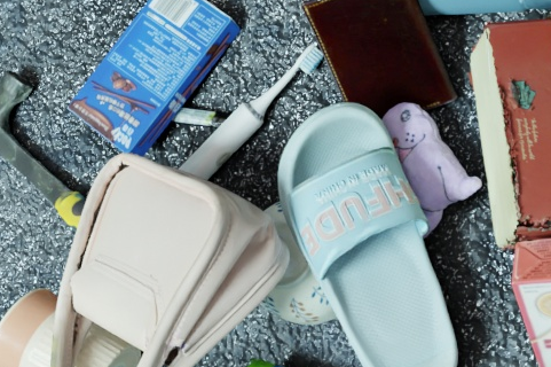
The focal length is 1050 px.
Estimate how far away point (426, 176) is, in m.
0.858
